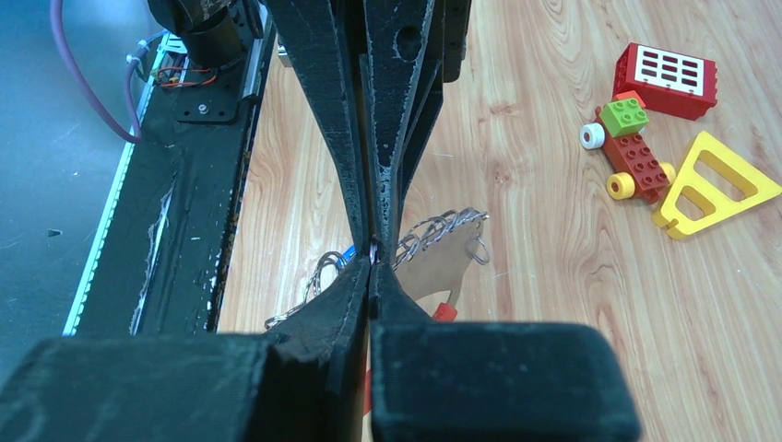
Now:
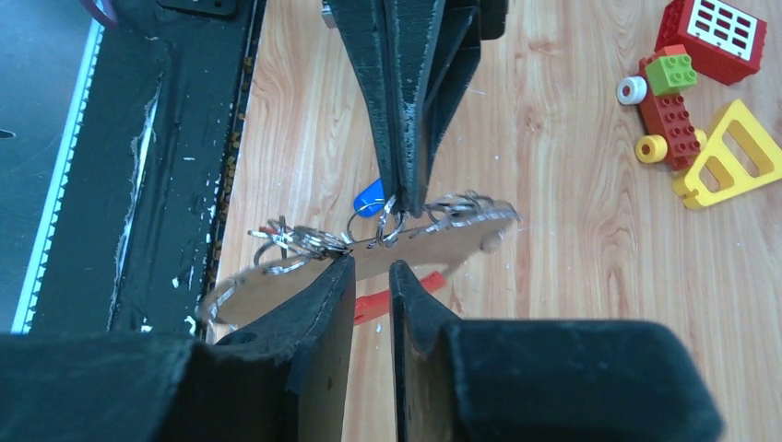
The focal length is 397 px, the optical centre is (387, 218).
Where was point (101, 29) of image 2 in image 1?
[133, 144]
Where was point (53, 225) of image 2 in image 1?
[82, 303]
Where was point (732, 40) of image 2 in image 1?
[682, 81]
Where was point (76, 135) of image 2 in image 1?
[107, 228]
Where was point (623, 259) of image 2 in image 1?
[611, 295]
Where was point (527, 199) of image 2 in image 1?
[503, 246]
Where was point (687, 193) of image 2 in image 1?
[668, 224]
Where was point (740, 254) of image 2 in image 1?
[744, 281]
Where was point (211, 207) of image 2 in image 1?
[212, 278]
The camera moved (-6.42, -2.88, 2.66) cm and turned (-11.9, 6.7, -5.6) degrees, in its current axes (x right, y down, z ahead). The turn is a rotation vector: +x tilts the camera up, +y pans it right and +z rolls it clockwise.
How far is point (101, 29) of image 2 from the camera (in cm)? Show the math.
Match in image 1: (133, 144)
Lens distortion: small
With the camera's turn undone = (133, 144) rotated by (11.9, -6.7, 5.6) degrees = (53, 10)
Disparity in x = 53 - 101 = -48 px
Pixels from centre = 53 - 387 = -334 px
Depth = (focal length * move right - pixels from centre * move ahead) / disparity = (397 * (-6.42) - (-334) * 2.66) / (-48) = (-2548.74 - (-888.44)) / (-48) = -1660.3 / (-48) = 34.6 cm
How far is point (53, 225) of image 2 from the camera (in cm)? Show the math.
Match in image 1: (82, 303)
Lens distortion: small
With the camera's turn undone = (82, 303) rotated by (11.9, -6.7, 5.6) degrees = (3, 189)
Disparity in x = 3 - 53 = -50 px
Pixels from centre = 3 - 387 = -384 px
Depth = (focal length * move right - pixels from centre * move ahead) / disparity = (397 * (-6.42) - (-384) * 2.66) / (-50) = (-2548.74 - (-1021.44)) / (-50) = -1527.3 / (-50) = 30.5 cm
